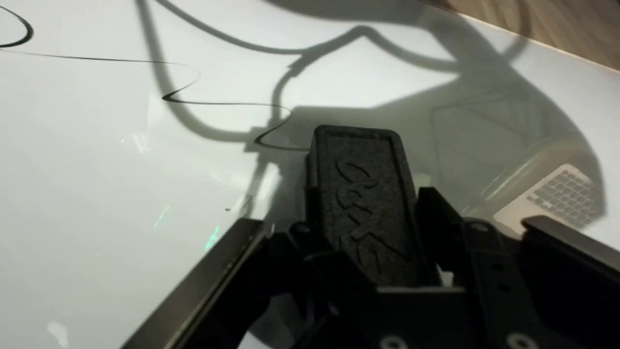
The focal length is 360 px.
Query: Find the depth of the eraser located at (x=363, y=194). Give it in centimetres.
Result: 16.4cm.
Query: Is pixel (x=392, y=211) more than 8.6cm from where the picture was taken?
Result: Yes.
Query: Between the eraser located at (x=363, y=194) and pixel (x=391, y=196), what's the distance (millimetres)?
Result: 13mm.
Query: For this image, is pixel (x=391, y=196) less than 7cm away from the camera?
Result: No.
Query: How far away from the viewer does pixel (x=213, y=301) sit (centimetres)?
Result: 8.9cm.
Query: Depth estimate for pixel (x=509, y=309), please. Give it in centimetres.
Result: 8.1cm.
